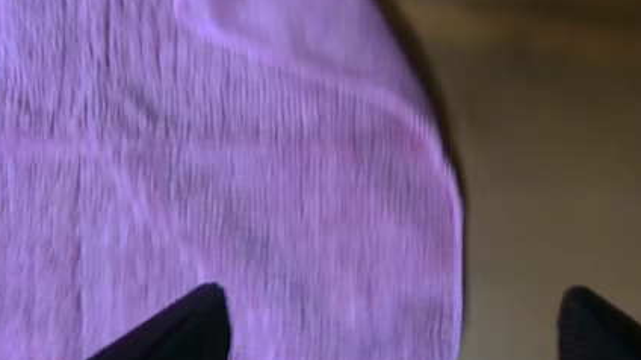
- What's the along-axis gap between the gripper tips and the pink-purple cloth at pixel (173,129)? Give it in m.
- 0.120 m or so.
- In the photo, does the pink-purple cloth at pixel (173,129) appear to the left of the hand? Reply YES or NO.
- YES
